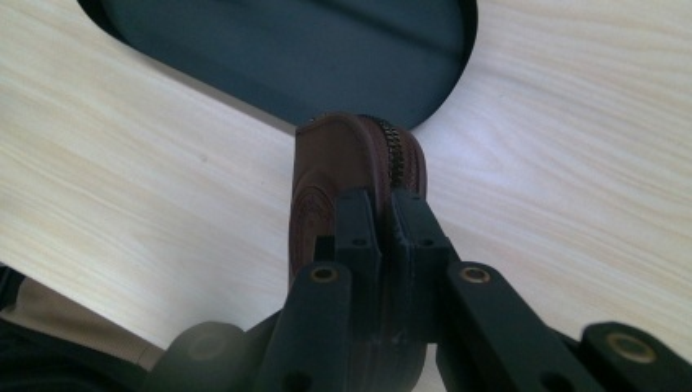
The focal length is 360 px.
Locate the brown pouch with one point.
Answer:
(351, 164)

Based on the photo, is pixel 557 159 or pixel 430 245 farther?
pixel 557 159

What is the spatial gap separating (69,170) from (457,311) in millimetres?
326

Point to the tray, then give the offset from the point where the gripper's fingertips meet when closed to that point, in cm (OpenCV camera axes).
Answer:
(284, 48), offset (-5.3, -11.8, 14.8)

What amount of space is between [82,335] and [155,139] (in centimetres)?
22.6

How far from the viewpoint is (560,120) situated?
0.248 metres

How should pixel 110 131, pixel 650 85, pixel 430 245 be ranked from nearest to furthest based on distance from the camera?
pixel 430 245, pixel 650 85, pixel 110 131

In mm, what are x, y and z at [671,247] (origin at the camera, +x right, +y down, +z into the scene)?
(229, 35, 246)

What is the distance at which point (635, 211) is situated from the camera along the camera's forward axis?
247 mm

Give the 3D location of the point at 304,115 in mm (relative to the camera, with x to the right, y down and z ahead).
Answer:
(-30, -60, 262)

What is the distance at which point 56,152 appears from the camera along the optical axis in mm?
281

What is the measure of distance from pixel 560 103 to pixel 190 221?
0.938 feet

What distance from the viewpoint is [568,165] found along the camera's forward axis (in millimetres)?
249

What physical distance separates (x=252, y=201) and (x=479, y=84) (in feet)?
0.614

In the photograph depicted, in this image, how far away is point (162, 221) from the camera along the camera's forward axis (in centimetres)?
27.6

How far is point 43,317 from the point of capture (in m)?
0.352

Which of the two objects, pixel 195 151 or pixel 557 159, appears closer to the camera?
pixel 557 159

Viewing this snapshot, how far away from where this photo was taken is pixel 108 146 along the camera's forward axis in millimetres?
278

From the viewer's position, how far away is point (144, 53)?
0.268m
